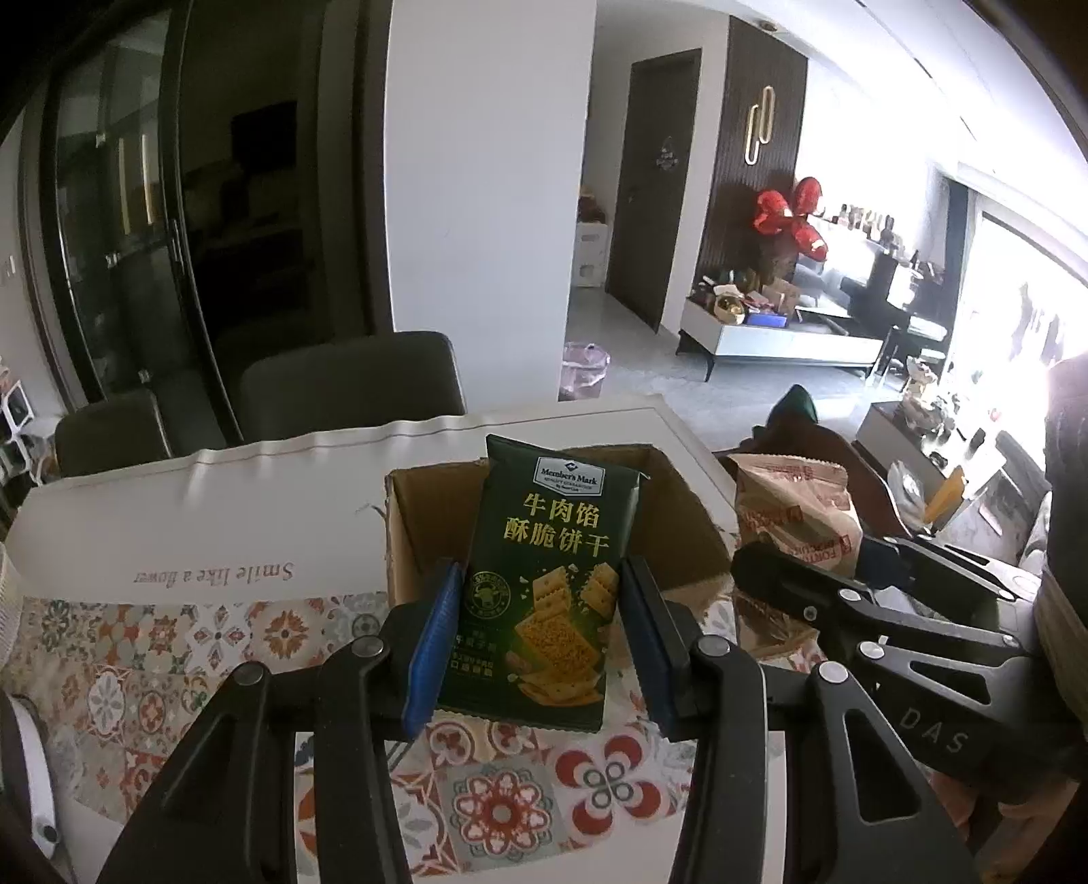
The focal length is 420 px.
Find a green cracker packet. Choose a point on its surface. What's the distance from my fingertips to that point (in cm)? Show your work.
Where the fingertips would meet: pixel (538, 571), depth ≈ 13.1 cm
Green cracker packet: pixel (557, 517), depth ≈ 11.7 cm
Forward = object depth − fingertip depth = 11.7 − 13.1 = -1.4 cm
Right of the fingertips ≈ 0.5 cm
Down from the fingertips ≈ -1.9 cm
Straight-line distance = √(forward² + right² + down²) = √((-1.4)² + 0.5² + (-1.9)²) = 2.4 cm
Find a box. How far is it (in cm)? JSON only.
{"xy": [591, 234], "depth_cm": 311.6}
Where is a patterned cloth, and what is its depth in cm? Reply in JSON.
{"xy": [553, 784], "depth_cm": 26.7}
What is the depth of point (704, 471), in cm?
57.2
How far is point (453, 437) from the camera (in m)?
0.597
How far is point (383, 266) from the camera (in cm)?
109.8
